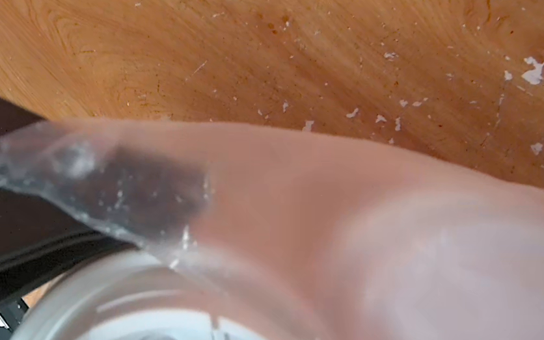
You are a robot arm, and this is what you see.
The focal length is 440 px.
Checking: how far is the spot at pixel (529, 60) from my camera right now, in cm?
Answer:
About 32.5 centimeters.
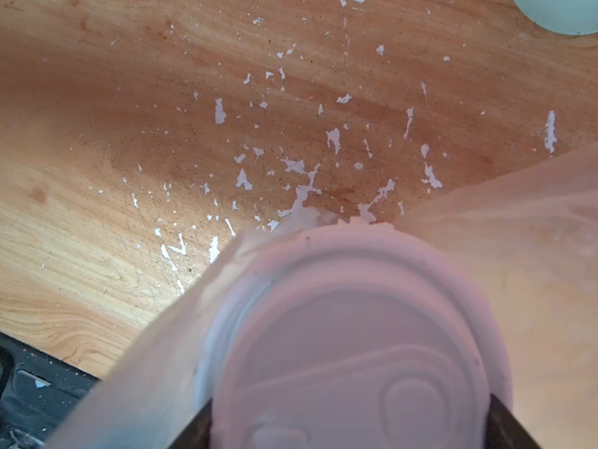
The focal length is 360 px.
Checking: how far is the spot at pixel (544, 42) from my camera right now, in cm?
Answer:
About 23.1 centimeters.
